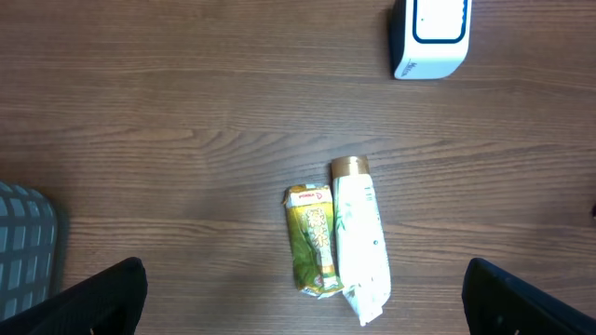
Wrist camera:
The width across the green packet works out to 5.4 centimetres.
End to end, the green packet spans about 13.6 centimetres.
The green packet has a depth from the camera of 37.4 centimetres.
